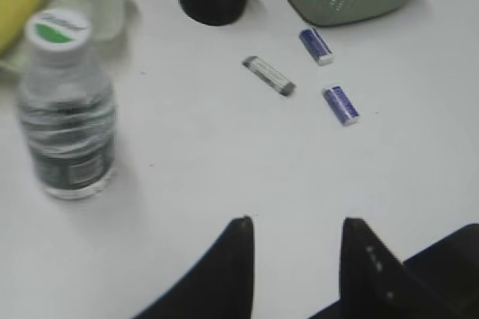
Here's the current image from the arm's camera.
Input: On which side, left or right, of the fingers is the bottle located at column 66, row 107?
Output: Left for the bottle located at column 66, row 107.
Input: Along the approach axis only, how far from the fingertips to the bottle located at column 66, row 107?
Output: Approximately 0.141 m.
